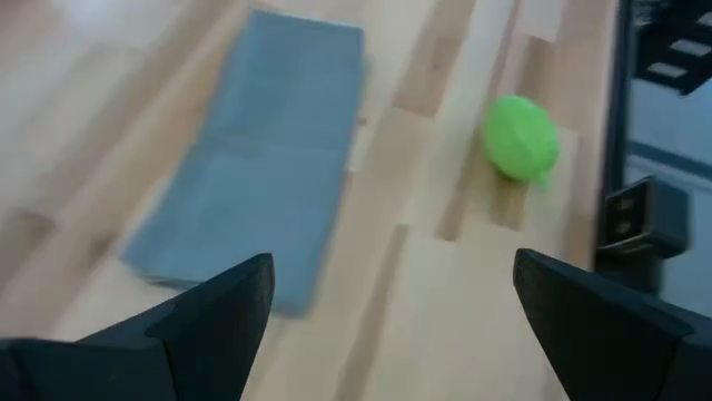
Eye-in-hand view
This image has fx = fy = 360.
Question: Please find the distance between the grey cloth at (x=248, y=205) and the gripper's fingertips.
Answer: approx. 0.163 m

